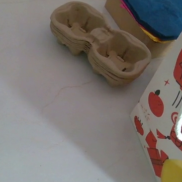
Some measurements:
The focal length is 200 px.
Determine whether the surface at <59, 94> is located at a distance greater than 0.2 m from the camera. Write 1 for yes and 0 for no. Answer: 1
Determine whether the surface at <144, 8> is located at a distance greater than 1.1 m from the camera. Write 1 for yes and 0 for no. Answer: 0
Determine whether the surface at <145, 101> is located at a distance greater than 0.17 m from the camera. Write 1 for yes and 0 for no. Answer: 1
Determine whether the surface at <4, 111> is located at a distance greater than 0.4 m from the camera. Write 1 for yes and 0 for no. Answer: 0
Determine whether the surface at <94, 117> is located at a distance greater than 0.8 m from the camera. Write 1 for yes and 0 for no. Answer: 0
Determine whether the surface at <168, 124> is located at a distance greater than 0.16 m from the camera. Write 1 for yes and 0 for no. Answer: 1
